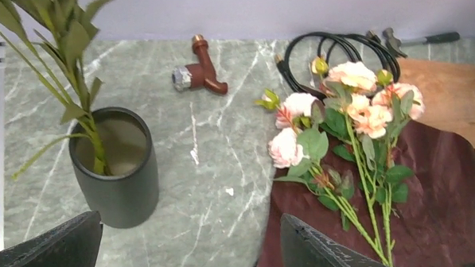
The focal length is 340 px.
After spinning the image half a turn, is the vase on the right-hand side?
Yes

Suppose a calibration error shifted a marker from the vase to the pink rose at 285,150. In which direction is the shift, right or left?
Right

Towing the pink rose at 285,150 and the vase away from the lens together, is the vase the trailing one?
Yes

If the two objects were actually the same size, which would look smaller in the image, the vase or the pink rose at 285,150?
The pink rose

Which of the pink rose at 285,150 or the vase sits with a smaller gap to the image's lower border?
The vase

